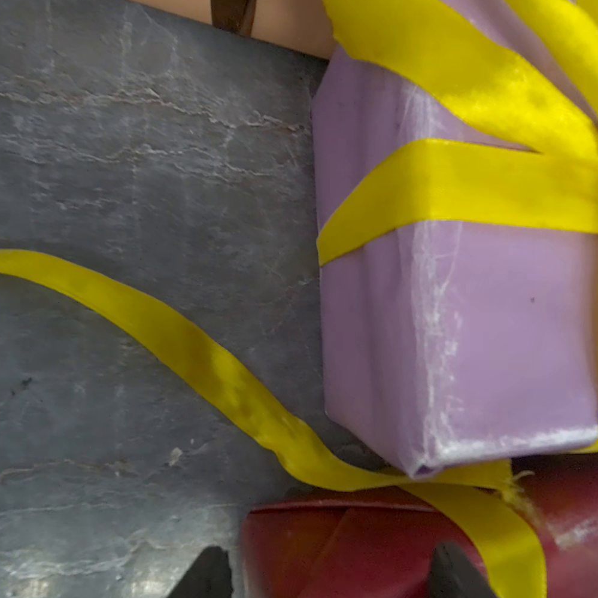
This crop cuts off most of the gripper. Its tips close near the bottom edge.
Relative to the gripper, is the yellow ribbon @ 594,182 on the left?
No
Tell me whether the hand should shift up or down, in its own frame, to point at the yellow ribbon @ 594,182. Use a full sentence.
In the gripper's frame, pointing straight at the yellow ribbon @ 594,182 requires the gripper to move up.
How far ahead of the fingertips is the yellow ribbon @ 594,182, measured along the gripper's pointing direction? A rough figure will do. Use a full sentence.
The forward distance from the fingertips along the tool axis to the yellow ribbon @ 594,182 is 5 cm.
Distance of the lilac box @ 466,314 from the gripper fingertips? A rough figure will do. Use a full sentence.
The gap between the jaw tips and the lilac box @ 466,314 is about 7 cm.
